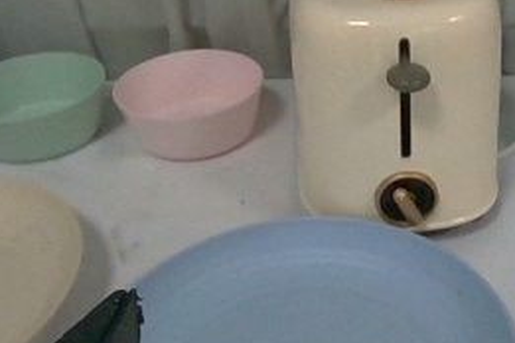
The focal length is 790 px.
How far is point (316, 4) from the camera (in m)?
0.46
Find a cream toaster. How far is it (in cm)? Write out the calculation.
Location: (395, 60)
Edges: (293, 71), (500, 71)
Apparent span = 500 - 293 = 207 px
Physical span ≈ 12.4 cm
Depth = focal length · physical span / apparent span = 790 · 12.4 / 207 = 47.3 cm
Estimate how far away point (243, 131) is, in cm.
62.1
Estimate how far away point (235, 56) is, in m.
0.67
